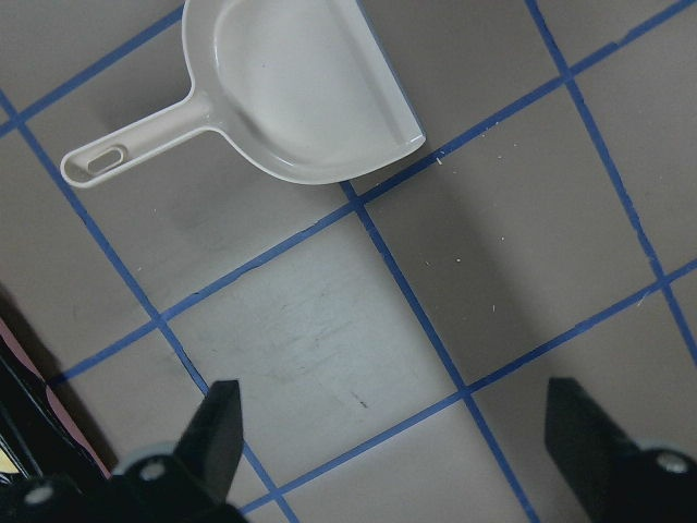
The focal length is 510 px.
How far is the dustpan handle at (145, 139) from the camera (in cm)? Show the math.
True size ≈ 13.0 cm
Endpoints: (64, 177), (210, 109)
Size in pixels = √((210 − 64)² + (177 − 109)²) = 161 px
Depth = focal length × true size ÷ size in pixels = 510 × 13.0 ÷ 161 = 41.2 cm
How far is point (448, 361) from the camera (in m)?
0.551
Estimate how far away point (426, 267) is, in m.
0.529
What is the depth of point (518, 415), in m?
0.566
